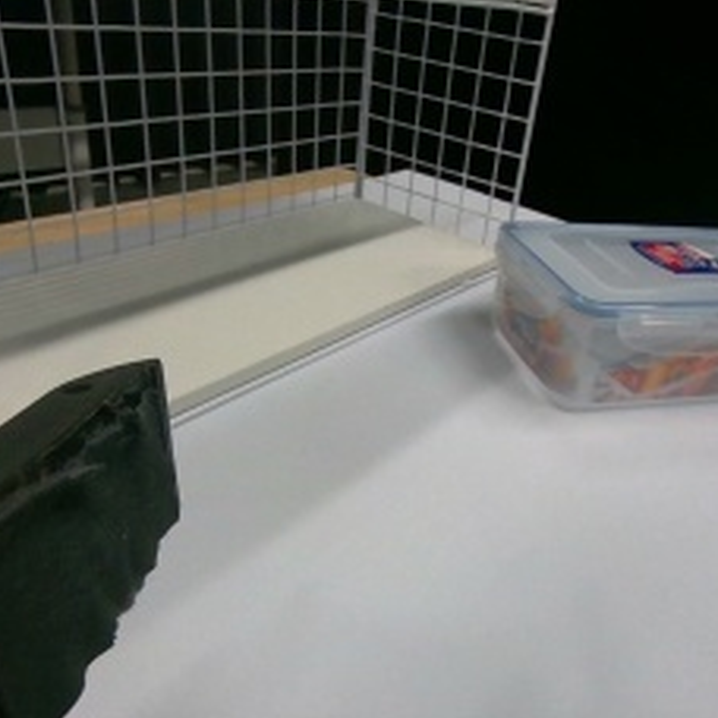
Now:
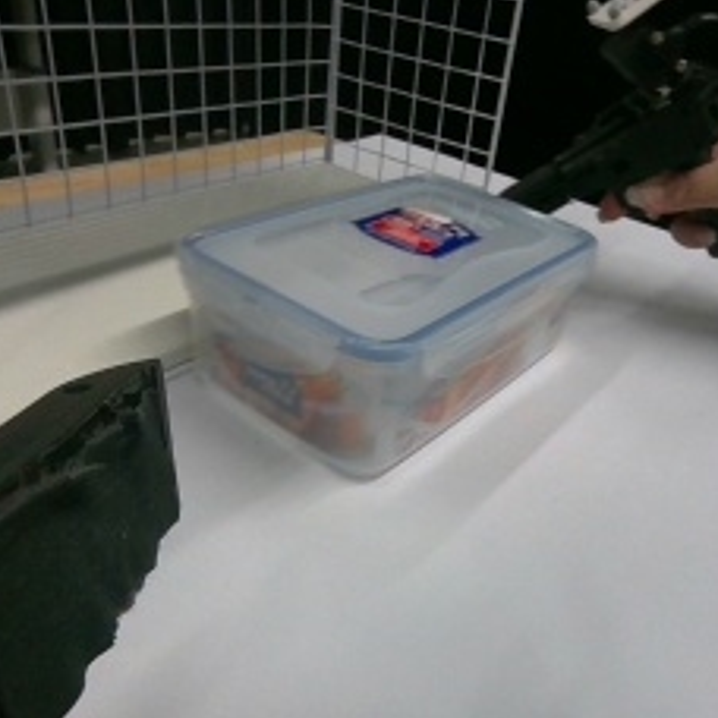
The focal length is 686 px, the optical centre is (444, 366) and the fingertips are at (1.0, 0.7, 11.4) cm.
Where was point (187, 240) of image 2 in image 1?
[225, 276]
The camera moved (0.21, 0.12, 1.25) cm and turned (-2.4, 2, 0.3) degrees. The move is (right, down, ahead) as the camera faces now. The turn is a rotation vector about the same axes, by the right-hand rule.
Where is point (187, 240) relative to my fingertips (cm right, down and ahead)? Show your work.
In image 1: (225, 276)
Lens distortion: small
With the camera's turn undone = (225, 276) rotated by (2.4, -2, -0.3) degrees = (196, 247)
Parallax in x = 196 − 187 = 9 px, too small to triangulate
Depth by eye ≈ 28.5 cm
Right of the camera = (x − centre x) × depth ÷ focal length = (187 − 444) × 28.5 ÷ 686 = -10.7 cm
Down from the camera = (y − centre y) × depth ÷ focal length = (240 − 366) × 28.5 ÷ 686 = -5.2 cm
From the fingertips = (right, down, depth) − fingertips = (-10.7, -5.2, 28.5) − (1.0, 0.7, 11.4) = (-11.7, -5.9, 17.1) cm
Between the fingers? no
